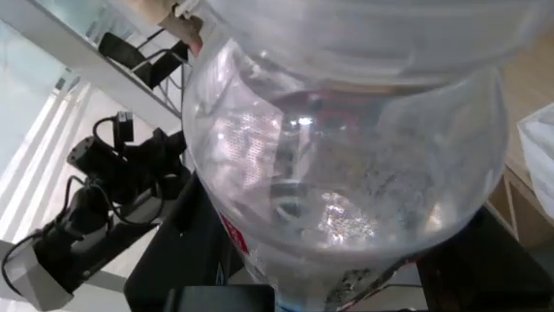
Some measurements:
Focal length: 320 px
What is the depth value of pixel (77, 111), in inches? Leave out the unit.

72

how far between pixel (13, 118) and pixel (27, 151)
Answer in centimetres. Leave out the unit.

18

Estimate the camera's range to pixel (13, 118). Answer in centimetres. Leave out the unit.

154

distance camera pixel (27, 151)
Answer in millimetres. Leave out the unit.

1524

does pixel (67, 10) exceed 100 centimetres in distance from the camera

yep

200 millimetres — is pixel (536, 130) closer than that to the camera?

nope

